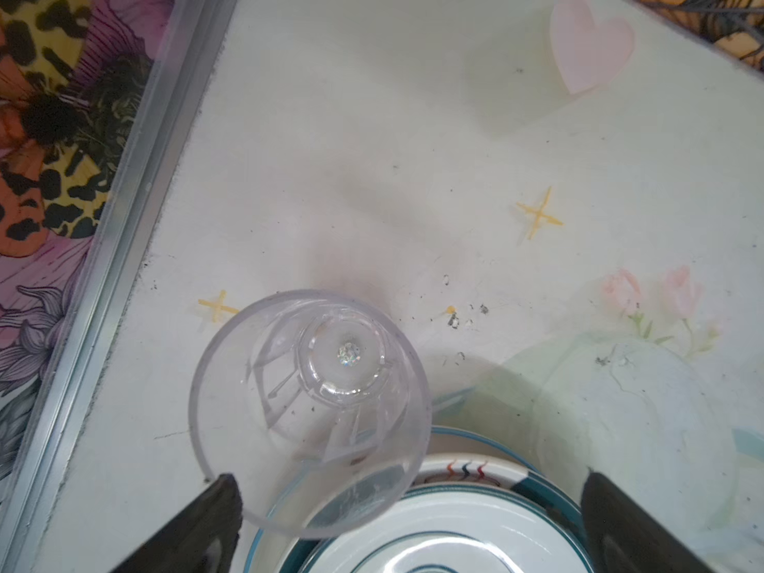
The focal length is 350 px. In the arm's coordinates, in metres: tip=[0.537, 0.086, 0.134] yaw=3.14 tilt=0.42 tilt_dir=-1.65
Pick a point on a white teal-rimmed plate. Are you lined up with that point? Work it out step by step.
White teal-rimmed plate: pixel (465, 552)
Spot straight below the gripper: (403, 378)
Offset right in the image ~ 0.034 m
Offset up in the image ~ -0.086 m
Image right, in the arm's axes = (cos(yaw), sin(yaw)) = (cos(3.14), sin(3.14)) = (-1.000, 0.002)
Image up, in the arm's axes = (-sin(yaw), cos(yaw)) = (-0.002, -1.000)
Move = offset right * image right + offset up * image up = 0.034 * (-1.000, 0.002) + (-0.086) * (-0.002, -1.000) = (-0.034, 0.086) m
Goal = tip + move = (0.537, 0.086) + (-0.034, 0.086) = (0.503, 0.172) m
Distance to move = sqrt((-0.034)**2 + 0.086**2) = 0.092 m
Lined up (within 0.02 m)? 0.092 >= 0.02, so no
